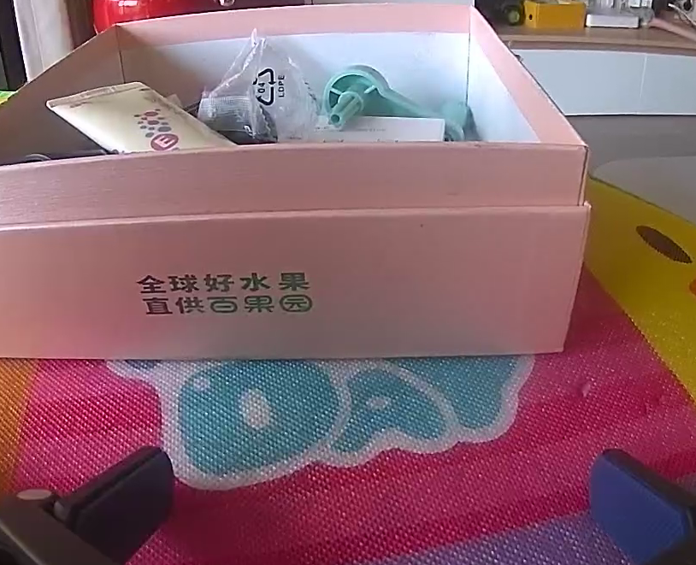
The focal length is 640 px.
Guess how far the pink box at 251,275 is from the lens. 0.173 metres
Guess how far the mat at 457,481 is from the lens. 0.154 metres
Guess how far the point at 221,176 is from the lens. 0.158 metres
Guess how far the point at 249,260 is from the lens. 0.171 metres
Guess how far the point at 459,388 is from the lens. 0.181 metres
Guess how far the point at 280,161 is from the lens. 0.156 metres
